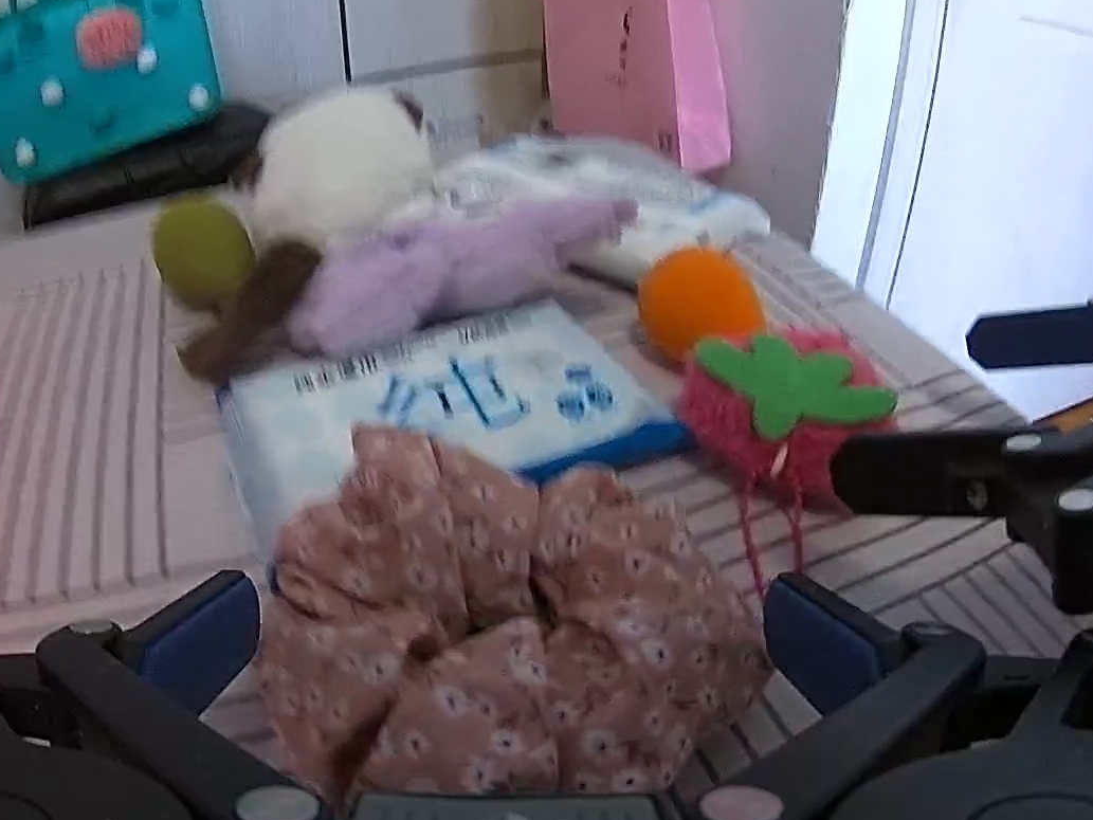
Which direction, left or right, in the image should the green ball be carried to place it onto the purple plush near [402, 279]?
Answer:
Right.
To move the green ball toward the middle of the image, do I slide it right or left?
Answer:
Right.
Would panning the wrist camera slightly left bring the white plush near [343, 156] nearer the image centre?
Answer:
Yes.
If this photo were printed and then turned round through a full circle, which side would the white plush near [343, 156] be on, left or right?
Answer:
Left.
